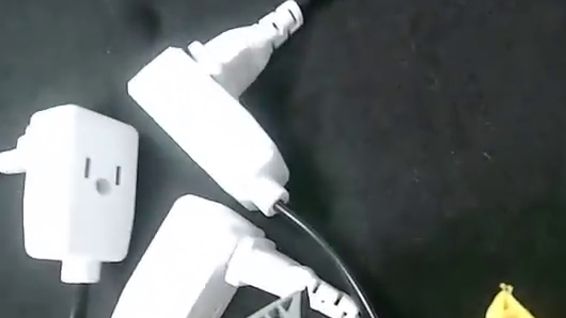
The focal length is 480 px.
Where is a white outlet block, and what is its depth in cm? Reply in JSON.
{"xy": [80, 177], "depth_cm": 15.4}
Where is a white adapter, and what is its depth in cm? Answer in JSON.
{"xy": [176, 285], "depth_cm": 13.5}
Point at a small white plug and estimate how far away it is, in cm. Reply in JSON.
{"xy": [326, 297], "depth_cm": 13.6}
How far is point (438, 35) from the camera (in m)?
0.15
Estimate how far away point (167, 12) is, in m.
0.18
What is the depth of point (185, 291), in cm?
13.5
